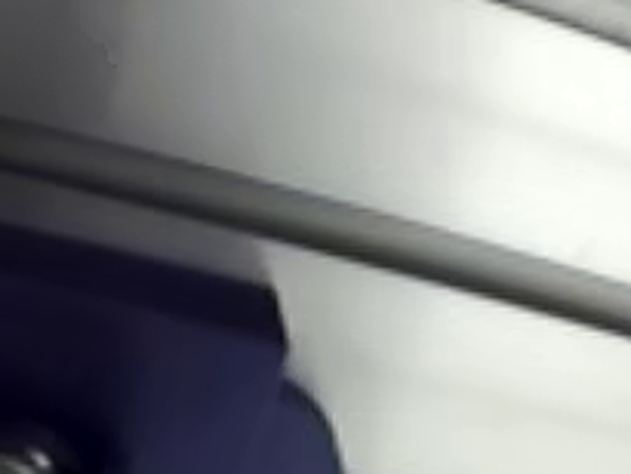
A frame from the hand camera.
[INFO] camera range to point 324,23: 19.0 centimeters.
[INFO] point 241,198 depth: 20.3 centimeters.
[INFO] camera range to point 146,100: 19.0 centimeters.
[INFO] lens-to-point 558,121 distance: 20.0 centimeters.
